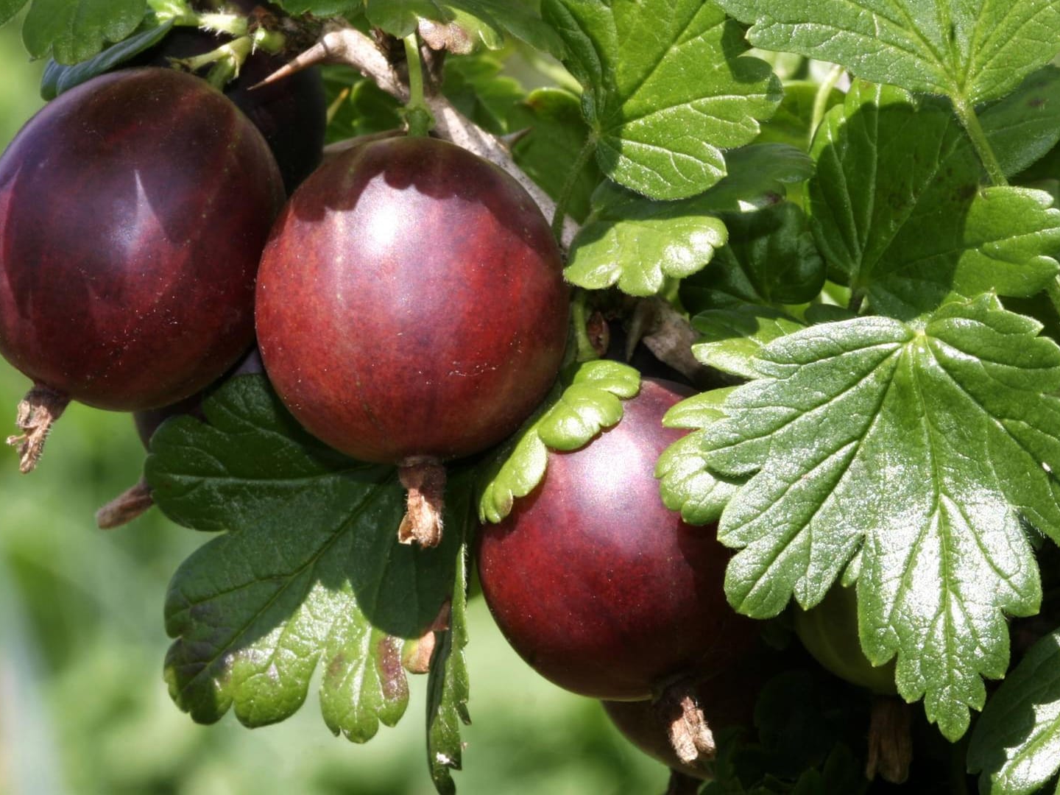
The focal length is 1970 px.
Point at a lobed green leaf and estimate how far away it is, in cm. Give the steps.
Position in the image: (910, 484)
Opposite edges: (762, 352), (1038, 603)
Apparent size = √((1038 − 762)² + (603 − 352)²) = 373 px
Physical size ≈ 2.2 cm
Distance = focal length × physical size / apparent size = 1970 × 2.2 / 373 = 11.6 cm
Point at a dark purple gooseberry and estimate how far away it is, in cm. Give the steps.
Position in the image: (411, 310)
Opposite edges: (403, 138), (425, 545)
Apparent size = √((425 − 403)² + (545 − 138)²) = 408 px
Physical size ≈ 2.5 cm
Distance = focal length × physical size / apparent size = 1970 × 2.5 / 408 = 12.1 cm
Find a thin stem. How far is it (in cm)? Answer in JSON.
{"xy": [570, 188], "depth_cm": 13.0}
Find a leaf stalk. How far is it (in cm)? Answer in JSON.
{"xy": [416, 90], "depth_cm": 12.8}
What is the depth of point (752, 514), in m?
0.116
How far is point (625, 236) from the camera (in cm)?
12.4
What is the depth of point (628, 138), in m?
0.126
